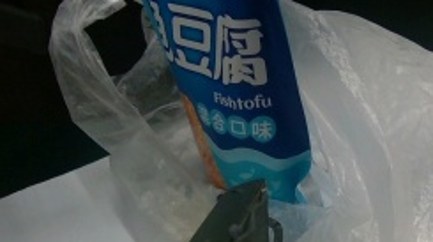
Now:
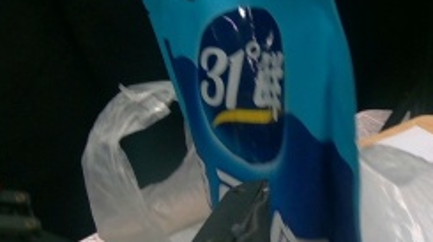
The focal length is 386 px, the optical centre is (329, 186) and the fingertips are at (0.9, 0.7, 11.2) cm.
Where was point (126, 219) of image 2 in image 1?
[99, 103]
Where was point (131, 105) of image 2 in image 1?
out of view
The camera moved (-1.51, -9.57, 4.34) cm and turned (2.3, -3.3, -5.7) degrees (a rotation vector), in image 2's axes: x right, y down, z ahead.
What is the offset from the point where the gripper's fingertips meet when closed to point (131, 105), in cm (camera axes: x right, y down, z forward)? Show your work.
In image 1: out of view, so can't triangulate
Depth ≈ 27.5 cm
Right of the camera ≈ -14.2 cm
Down from the camera ≈ -5.9 cm
Offset = (right, down, depth) − fingertips = (-14.2, -5.9, 27.5) − (0.9, 0.7, 11.2) = (-15.1, -6.6, 16.3) cm
Between the fingers? no
